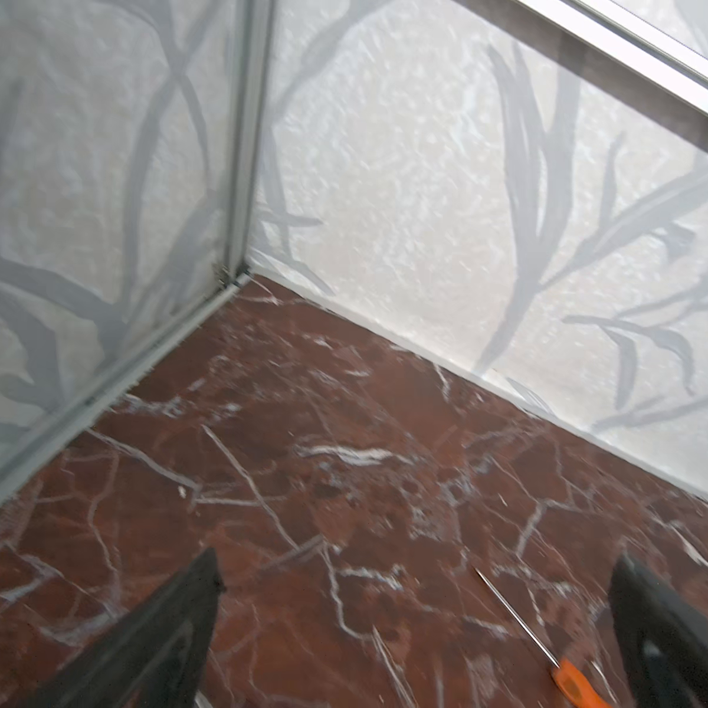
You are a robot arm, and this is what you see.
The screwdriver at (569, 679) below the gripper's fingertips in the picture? Yes.
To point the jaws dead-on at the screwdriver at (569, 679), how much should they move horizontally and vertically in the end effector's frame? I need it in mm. You'd move 136 mm to the right and 294 mm down.
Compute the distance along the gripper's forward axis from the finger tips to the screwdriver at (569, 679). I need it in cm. About 12.2 cm.
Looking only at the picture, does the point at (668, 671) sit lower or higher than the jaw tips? In the picture, the point at (668, 671) appears lower than the jaw tips.
